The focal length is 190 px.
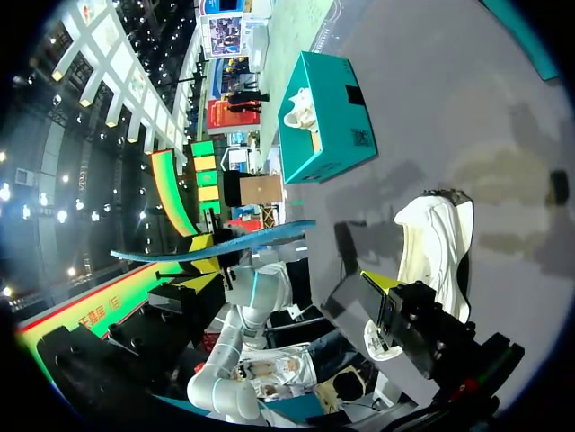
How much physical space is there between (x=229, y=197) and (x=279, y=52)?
4076mm

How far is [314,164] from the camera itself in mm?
446

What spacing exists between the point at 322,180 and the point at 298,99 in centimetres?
29.7

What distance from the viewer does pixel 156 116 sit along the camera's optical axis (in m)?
5.31

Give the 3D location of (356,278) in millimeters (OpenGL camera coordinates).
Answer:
(198, -219, -529)

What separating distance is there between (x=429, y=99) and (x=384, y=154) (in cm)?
16.5

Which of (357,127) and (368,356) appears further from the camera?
(368,356)

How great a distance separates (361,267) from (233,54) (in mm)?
7771

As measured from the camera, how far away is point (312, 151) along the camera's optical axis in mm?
742

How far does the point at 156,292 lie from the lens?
2.38 inches

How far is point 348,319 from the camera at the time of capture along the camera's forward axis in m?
0.58

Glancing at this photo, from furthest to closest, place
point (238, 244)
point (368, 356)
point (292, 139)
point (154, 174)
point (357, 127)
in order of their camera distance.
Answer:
1. point (154, 174)
2. point (292, 139)
3. point (368, 356)
4. point (357, 127)
5. point (238, 244)

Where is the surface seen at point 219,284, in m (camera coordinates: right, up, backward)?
(-0.043, -0.047, -0.101)

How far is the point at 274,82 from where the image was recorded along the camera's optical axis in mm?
4296

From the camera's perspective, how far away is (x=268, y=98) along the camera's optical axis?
5.30 meters

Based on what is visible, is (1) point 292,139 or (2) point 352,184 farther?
(1) point 292,139

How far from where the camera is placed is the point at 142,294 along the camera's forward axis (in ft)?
14.39

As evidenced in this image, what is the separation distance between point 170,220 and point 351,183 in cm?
787.1

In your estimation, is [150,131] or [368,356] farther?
[150,131]

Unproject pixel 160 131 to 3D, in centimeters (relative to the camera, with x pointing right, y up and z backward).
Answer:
(-515.4, 294.5, -576.4)

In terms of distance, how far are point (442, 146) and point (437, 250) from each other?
16.7 centimetres

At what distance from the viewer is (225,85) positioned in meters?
6.15

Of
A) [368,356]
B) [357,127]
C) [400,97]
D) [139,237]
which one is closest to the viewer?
[400,97]
